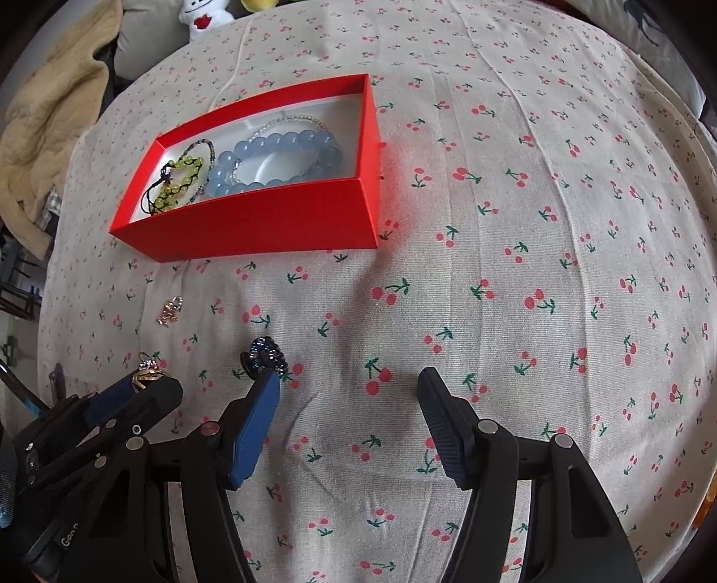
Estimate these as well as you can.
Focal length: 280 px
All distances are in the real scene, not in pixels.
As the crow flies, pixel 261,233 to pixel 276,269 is 2.4cm.
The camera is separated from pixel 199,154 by 15.4cm.
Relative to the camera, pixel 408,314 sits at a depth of 13.0cm.
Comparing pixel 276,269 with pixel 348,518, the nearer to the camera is pixel 348,518.
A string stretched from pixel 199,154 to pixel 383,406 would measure 20.0cm.
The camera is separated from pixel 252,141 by 13.8cm.
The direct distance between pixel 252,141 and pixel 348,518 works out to 21.1cm.
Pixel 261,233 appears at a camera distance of 13.7cm.
